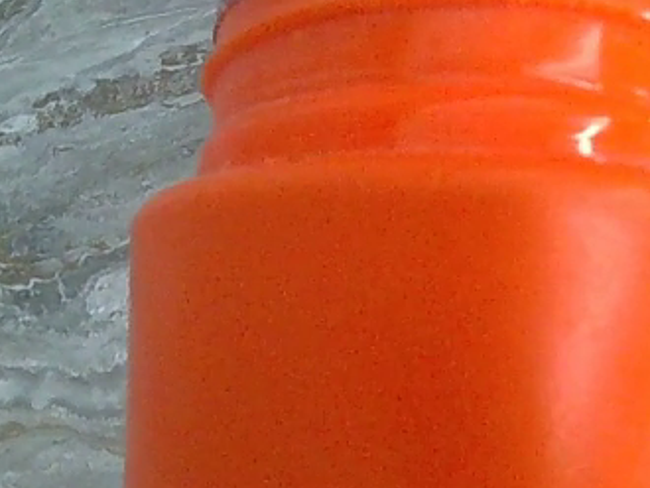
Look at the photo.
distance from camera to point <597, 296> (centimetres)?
4.8 centimetres.
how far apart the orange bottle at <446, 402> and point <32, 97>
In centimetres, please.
41.2 centimetres.
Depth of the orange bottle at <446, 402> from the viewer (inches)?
1.9 inches.
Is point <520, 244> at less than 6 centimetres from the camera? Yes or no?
Yes.
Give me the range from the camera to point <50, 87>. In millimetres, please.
425 millimetres.
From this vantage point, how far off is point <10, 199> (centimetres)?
38.1 centimetres.
